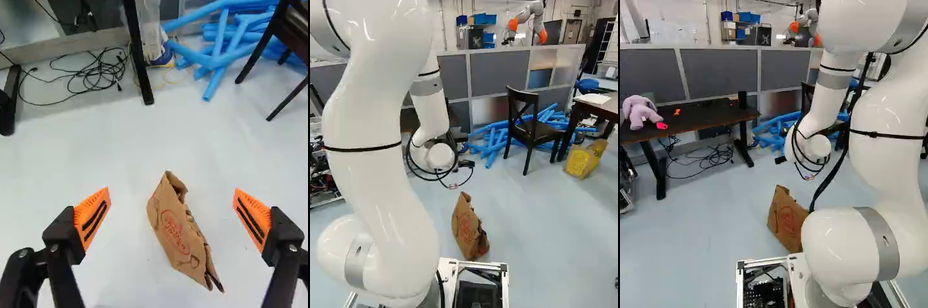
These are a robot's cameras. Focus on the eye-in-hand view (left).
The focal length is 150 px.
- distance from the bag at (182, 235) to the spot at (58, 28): 148.8 cm
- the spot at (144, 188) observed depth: 83.5 cm
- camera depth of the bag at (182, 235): 52.2 cm
